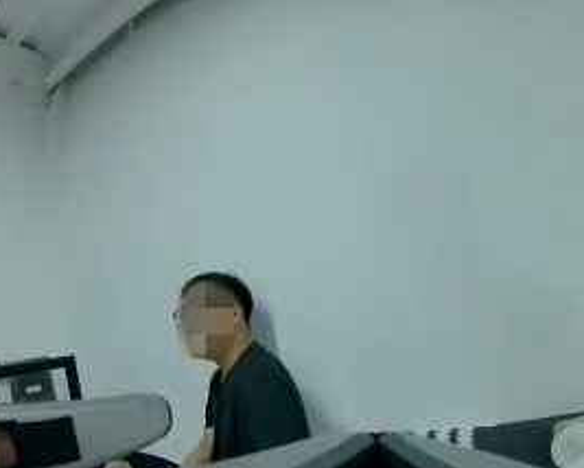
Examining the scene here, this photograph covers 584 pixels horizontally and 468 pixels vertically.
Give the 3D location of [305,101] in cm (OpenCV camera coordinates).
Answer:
(3.3, -45.1, 112.9)

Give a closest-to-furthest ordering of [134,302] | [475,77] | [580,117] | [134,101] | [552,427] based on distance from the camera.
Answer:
1. [552,427]
2. [580,117]
3. [475,77]
4. [134,302]
5. [134,101]

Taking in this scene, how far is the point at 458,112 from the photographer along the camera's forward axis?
2.834ft

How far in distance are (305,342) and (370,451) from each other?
0.970 meters

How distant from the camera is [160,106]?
60.26 inches

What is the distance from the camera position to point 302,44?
117.2cm

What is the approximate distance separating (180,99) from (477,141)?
1.227 metres

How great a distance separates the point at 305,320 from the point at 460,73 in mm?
896

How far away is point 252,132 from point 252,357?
2.549 feet

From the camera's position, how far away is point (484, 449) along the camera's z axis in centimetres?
65.1

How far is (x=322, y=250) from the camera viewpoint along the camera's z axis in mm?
1025

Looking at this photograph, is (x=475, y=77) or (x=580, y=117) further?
(x=475, y=77)

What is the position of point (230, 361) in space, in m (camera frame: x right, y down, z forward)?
(-0.181, 0.351, 0.913)

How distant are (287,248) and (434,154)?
0.536 meters

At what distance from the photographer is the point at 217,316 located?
35.95 inches

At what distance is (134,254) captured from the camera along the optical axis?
1.493 m

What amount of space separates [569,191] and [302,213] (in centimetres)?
78.7

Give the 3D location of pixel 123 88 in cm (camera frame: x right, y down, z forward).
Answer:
(-91.6, -77.0, 174.0)

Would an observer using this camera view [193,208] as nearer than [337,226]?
No

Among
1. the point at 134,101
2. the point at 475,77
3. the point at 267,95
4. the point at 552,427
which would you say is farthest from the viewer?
the point at 134,101

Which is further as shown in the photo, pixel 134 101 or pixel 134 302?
pixel 134 101

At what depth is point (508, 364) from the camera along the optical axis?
0.709 meters

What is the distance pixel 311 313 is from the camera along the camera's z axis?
1.019 meters
